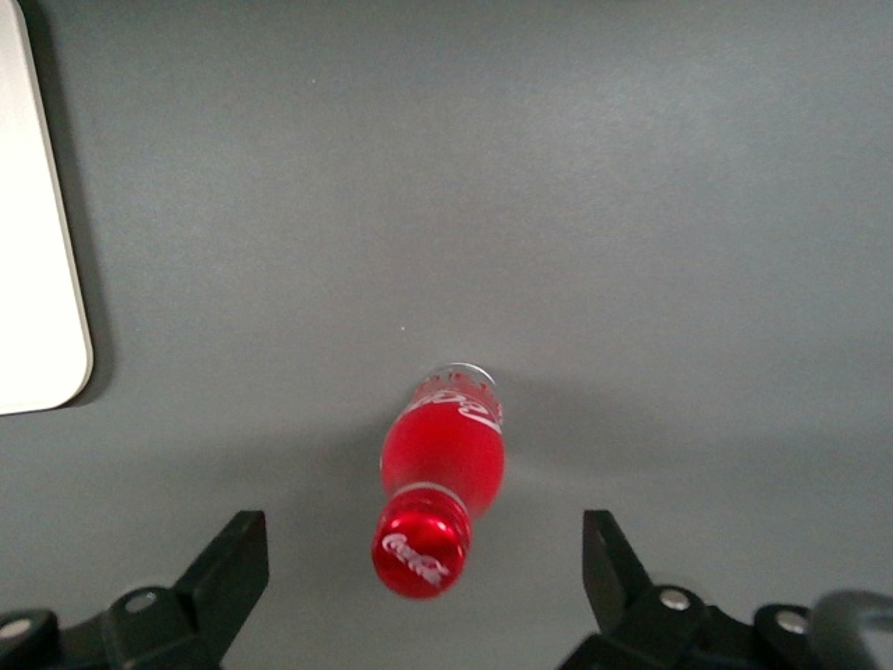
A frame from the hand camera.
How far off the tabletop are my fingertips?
6.8 inches

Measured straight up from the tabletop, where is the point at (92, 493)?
0.0 inches

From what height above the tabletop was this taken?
12.7 inches

